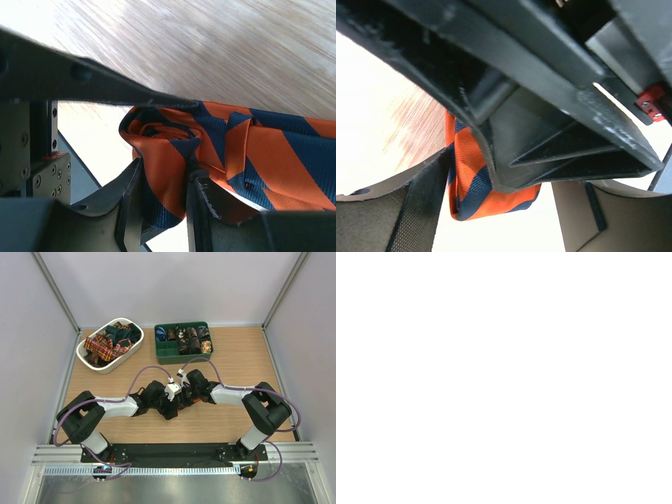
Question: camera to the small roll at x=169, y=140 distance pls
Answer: 11.6cm

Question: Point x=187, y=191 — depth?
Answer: 12.1cm

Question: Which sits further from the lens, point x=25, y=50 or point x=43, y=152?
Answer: point x=43, y=152

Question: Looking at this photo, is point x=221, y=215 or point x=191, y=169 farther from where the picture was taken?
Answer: point x=191, y=169

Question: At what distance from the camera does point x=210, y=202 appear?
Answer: 7.9cm

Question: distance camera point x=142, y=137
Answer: 12.5cm

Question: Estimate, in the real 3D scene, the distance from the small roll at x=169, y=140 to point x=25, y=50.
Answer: 6.8cm

